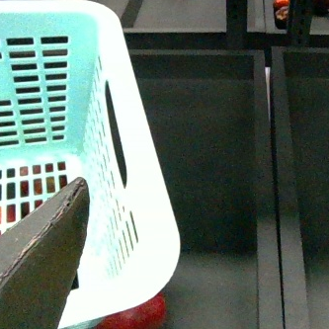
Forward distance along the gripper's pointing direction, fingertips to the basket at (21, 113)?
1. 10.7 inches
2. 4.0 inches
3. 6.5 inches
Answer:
1.
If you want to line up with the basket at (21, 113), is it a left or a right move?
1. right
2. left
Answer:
2.
